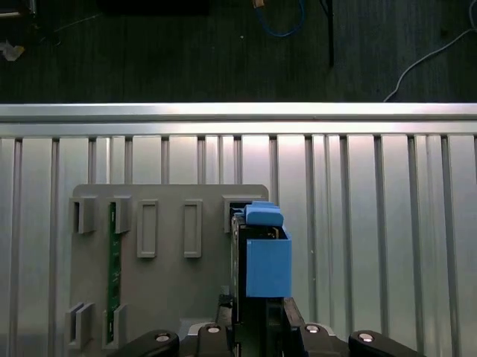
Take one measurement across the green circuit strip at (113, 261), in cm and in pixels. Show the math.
Physical span: about 13.2 cm
Edge pixels: (112, 341), (115, 205)
Span in pixels = sqrt((115 - 112)^2 + (341 - 205)^2) = 136 px
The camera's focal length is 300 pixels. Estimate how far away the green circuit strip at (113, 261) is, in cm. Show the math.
Distance = focal length * physical span / span in pixels = 300 * 13.2 / 136 = 29.1 cm
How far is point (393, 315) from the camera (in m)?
0.32
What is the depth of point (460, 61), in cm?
122.1
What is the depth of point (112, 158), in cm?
31.8
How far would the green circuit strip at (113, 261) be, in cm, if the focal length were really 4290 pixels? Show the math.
Distance = focal length * physical span / span in pixels = 4290 * 13.2 / 136 = 416.4 cm
